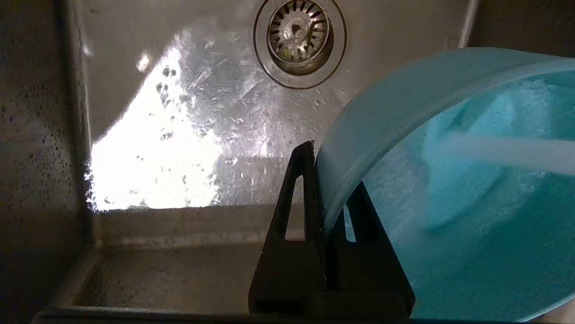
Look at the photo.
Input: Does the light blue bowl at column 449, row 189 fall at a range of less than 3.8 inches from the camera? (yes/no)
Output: No.
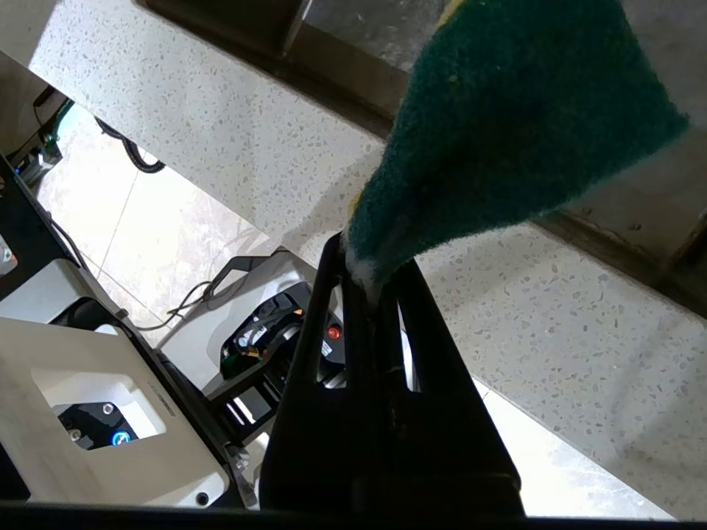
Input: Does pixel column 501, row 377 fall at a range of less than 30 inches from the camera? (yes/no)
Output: Yes.
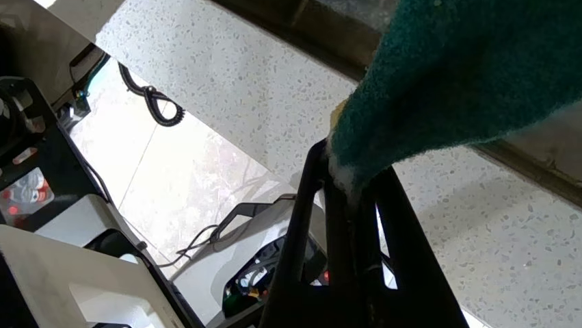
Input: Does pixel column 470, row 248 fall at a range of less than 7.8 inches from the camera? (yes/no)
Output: No.
